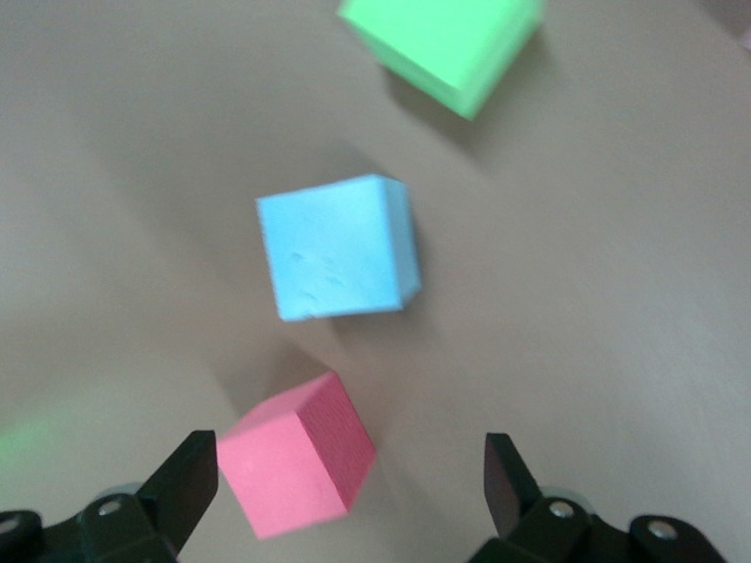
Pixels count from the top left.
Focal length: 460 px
> Is the red block at [298, 456] leftwards compared to the claw? Answer yes or no.
Yes
> Q: in the gripper's own frame, how should the end effector translate to align with the light blue block at [337, 239] in inches? Positive means left and down.
[0.3, -3.1]
> Still short of the light blue block at [337, 239] after the jaws advance 5 inches straight ahead? Answer yes or no.
No
> Report the distance the red block at [298, 456] lies ahead of the fingertips along the gripper's heading. Give it in inches.
2.6
